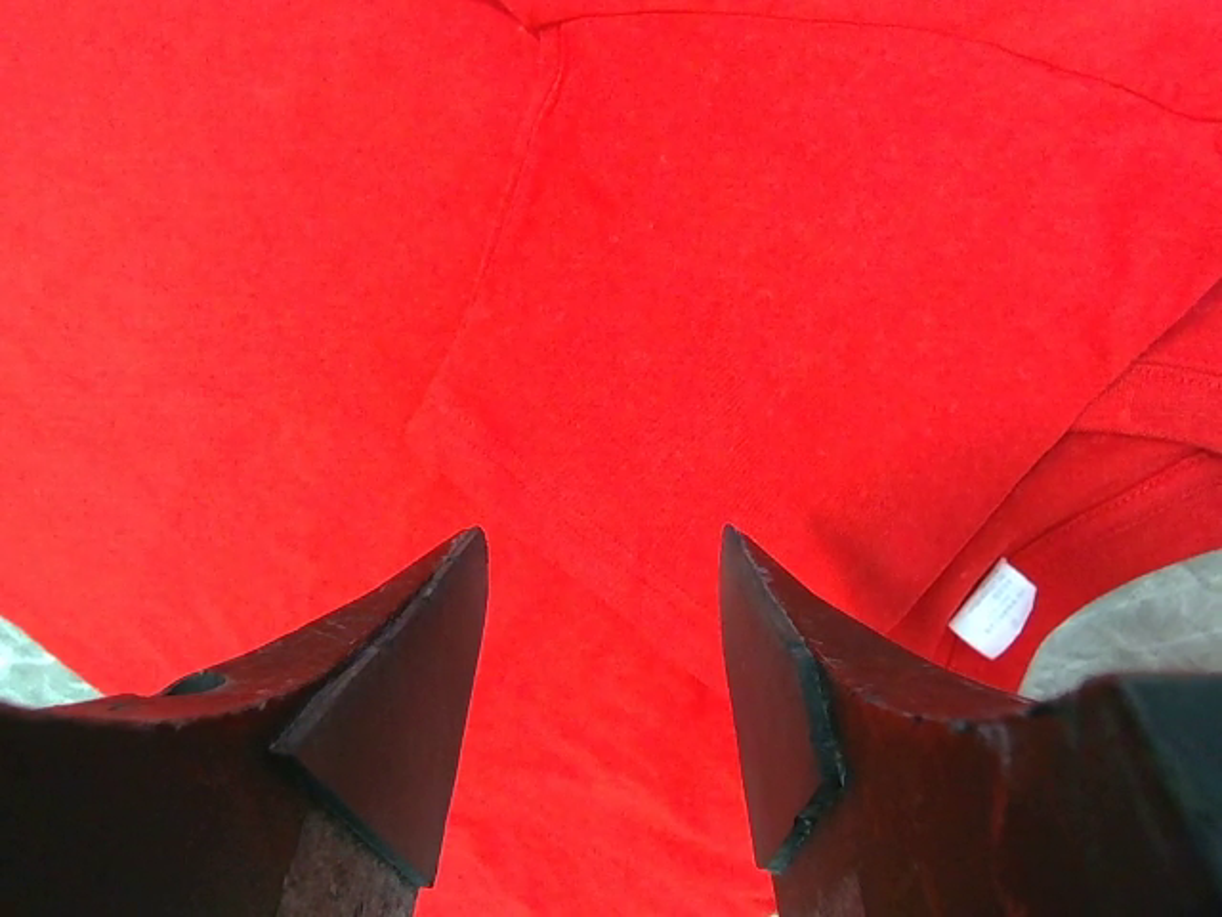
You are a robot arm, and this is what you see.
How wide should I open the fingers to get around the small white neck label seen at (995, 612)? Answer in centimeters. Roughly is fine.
2 centimeters
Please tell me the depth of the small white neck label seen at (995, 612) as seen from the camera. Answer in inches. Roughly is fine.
9 inches
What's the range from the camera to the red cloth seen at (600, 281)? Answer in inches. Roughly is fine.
9 inches
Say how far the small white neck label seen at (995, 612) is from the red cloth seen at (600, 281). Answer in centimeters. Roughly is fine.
15 centimeters
